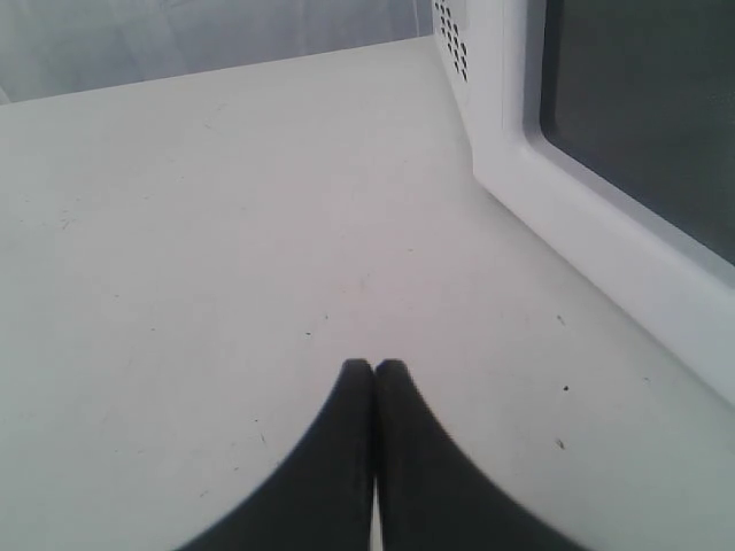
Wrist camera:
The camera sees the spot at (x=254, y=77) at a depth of 697 mm.
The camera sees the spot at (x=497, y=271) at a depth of 374 mm.
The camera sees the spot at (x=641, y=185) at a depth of 288 mm.
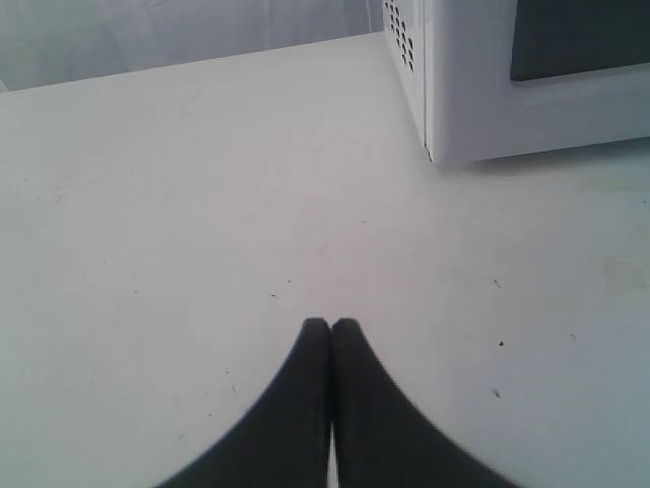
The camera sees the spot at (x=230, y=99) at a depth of 624 mm.
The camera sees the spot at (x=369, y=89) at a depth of 593 mm.
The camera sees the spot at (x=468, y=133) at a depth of 406 mm.
